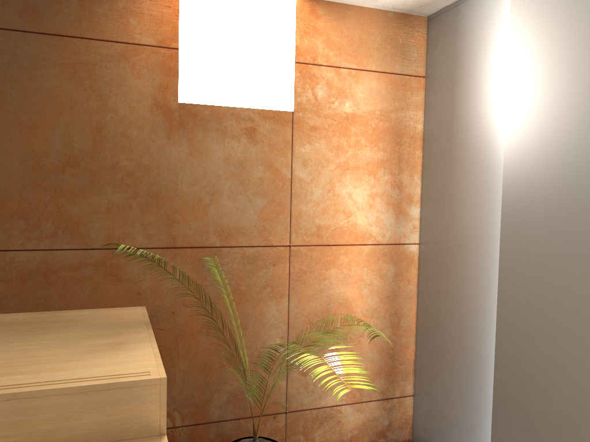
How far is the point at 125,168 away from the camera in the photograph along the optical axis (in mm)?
2434

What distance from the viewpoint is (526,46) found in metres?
2.08

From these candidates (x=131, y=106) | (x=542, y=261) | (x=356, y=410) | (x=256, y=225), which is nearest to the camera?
(x=542, y=261)

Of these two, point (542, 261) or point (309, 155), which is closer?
point (542, 261)

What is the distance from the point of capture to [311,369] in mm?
2829

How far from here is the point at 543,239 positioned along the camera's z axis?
202 centimetres

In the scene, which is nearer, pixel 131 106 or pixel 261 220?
pixel 131 106

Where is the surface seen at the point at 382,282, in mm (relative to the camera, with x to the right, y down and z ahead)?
(508, 358, 2951)

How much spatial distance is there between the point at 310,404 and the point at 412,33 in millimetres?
2178

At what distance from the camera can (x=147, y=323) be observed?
2.19m

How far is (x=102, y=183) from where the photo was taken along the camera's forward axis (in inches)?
94.6

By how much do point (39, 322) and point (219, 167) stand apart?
1.07 meters

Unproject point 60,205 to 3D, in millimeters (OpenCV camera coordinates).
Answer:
(-1078, -73, 2347)

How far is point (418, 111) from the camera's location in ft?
9.71

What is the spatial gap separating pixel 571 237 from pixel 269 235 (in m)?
1.41

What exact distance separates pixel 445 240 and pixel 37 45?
2.21m

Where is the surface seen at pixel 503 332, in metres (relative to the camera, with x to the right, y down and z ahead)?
(0.89, 0.48, 2.19)

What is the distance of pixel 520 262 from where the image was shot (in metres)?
2.11

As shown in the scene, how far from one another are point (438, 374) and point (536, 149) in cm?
139

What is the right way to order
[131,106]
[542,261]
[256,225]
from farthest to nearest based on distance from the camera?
[256,225]
[131,106]
[542,261]

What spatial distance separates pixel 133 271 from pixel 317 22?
5.26ft

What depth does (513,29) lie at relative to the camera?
213 centimetres

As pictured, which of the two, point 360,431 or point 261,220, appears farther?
point 360,431
